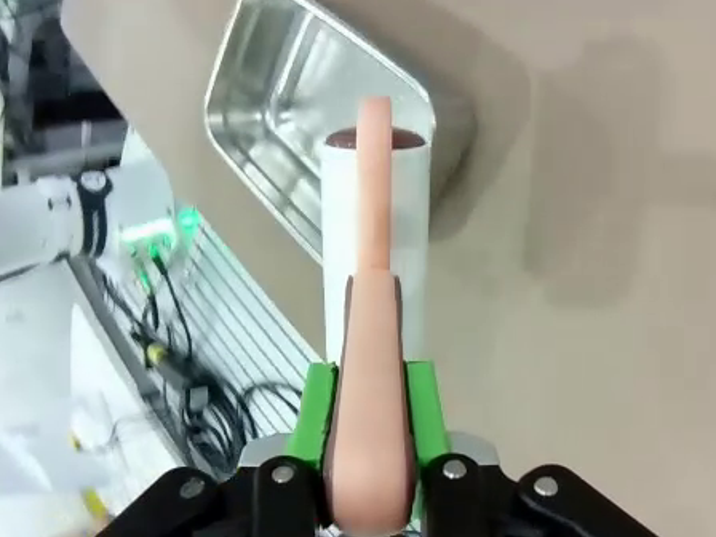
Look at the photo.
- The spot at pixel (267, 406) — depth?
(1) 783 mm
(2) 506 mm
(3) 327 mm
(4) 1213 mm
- (1) 783 mm
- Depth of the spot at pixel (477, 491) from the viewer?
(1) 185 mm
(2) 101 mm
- (2) 101 mm
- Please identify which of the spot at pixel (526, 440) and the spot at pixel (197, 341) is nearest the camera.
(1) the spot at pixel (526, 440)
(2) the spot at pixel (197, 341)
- (1) the spot at pixel (526, 440)
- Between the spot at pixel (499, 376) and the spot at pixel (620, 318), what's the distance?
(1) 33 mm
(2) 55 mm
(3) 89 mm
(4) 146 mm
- (3) 89 mm
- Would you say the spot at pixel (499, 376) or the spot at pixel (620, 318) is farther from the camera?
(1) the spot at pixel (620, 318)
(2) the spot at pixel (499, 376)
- (2) the spot at pixel (499, 376)
